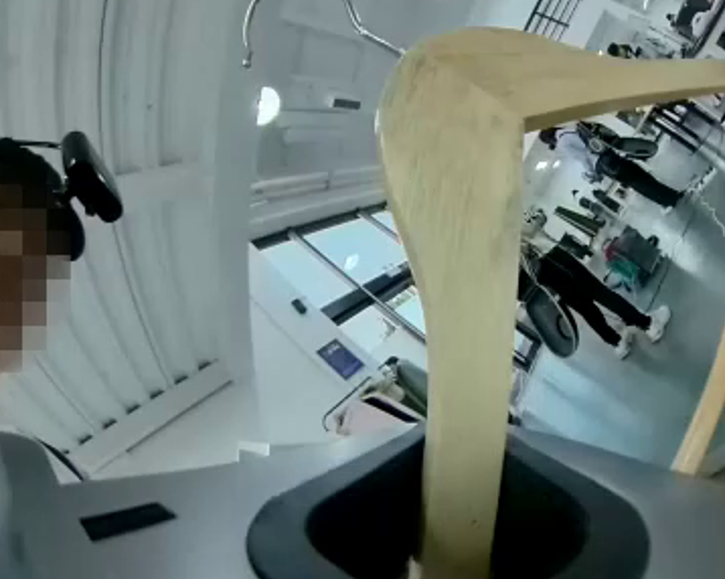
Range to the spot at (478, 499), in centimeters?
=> 7.6 cm.
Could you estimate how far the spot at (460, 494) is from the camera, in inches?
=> 3.1 in.
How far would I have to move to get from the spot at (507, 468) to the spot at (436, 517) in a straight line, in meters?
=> 0.027 m.
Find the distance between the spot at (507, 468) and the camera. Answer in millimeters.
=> 73 mm.
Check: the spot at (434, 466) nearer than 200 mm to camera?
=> Yes.
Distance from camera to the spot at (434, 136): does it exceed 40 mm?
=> Yes.
